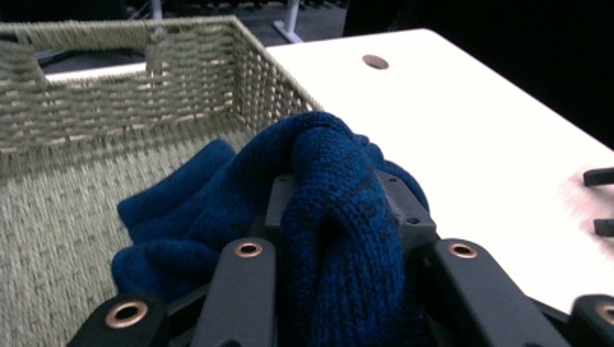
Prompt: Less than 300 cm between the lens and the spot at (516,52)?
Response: Yes

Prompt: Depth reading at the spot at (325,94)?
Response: 47.5 cm

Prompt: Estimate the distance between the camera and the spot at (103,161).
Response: 31.2 cm

